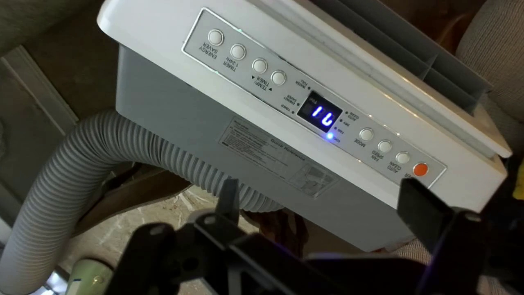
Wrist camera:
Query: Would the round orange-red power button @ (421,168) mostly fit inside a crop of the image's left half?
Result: No.
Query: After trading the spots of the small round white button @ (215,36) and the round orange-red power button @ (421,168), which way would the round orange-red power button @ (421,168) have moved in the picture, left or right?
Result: Left.
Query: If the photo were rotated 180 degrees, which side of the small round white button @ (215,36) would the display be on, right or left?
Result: Left.
